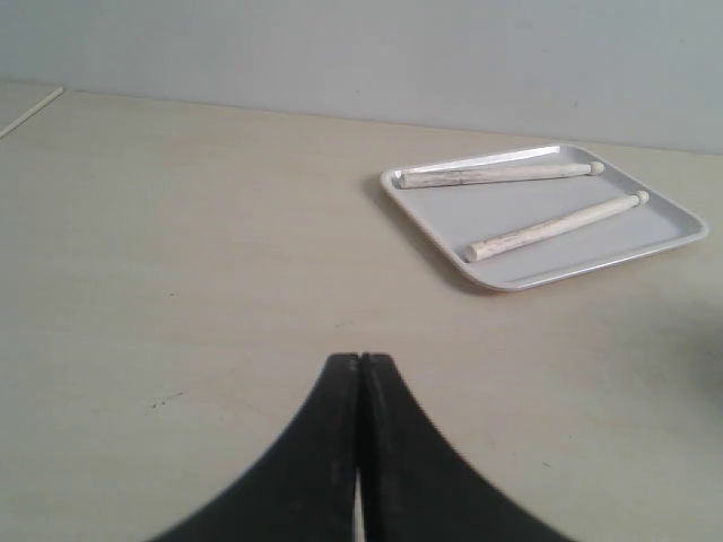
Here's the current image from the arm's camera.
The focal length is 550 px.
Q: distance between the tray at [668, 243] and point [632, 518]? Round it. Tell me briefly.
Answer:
Best guess: 27cm.
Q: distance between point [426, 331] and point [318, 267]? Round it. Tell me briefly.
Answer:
Best guess: 10cm.
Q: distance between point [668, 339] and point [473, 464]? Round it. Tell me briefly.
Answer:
Best guess: 18cm.
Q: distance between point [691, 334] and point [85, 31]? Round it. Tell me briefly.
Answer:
Best guess: 66cm.
